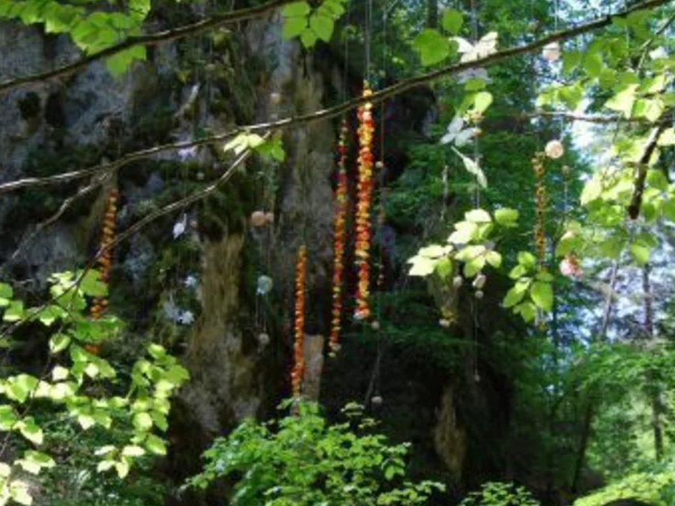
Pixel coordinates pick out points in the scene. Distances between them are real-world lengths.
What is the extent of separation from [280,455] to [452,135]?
12.9 feet

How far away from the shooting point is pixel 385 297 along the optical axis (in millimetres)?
12497

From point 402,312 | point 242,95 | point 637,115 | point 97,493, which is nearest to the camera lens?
point 637,115

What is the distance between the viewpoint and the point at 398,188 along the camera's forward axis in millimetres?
13065

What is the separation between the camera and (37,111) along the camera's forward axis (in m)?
10.0

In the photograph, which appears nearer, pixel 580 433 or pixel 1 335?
pixel 1 335

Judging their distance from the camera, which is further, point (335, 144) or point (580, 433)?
point (580, 433)

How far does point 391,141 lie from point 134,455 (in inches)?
488

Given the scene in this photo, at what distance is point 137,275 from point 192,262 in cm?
51

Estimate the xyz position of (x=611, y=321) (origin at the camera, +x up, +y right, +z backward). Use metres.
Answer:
(-1.46, 5.82, -20.07)

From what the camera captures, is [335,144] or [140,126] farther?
[335,144]

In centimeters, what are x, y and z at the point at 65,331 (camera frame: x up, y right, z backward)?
(-21, -73, -273)

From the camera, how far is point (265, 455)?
582 centimetres

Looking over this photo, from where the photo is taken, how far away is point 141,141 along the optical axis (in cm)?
954

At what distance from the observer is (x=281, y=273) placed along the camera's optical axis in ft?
39.5

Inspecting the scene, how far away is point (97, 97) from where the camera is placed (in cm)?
991

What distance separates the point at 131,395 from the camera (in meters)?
3.02

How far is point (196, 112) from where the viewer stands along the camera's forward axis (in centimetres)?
960

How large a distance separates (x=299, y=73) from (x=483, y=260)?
10186mm

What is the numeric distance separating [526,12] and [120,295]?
6714mm

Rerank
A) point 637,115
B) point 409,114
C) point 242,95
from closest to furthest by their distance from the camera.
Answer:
1. point 637,115
2. point 242,95
3. point 409,114

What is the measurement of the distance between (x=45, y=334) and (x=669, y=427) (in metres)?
15.4

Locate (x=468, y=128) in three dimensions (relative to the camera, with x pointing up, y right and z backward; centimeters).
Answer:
(29, 30, -221)
